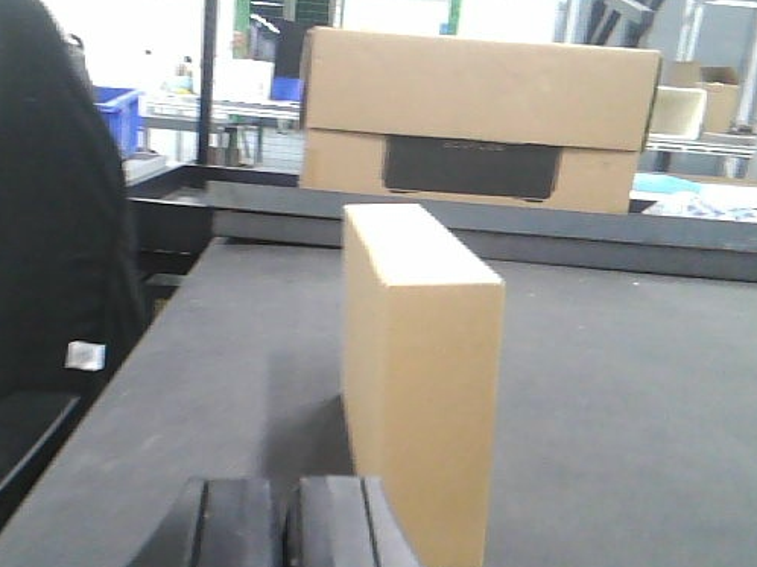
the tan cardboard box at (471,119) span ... 46.2cm
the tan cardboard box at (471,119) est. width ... 21.1cm
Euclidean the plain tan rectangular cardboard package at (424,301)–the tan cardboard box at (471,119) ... 77.6cm
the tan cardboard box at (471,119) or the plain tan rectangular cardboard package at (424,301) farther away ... the tan cardboard box
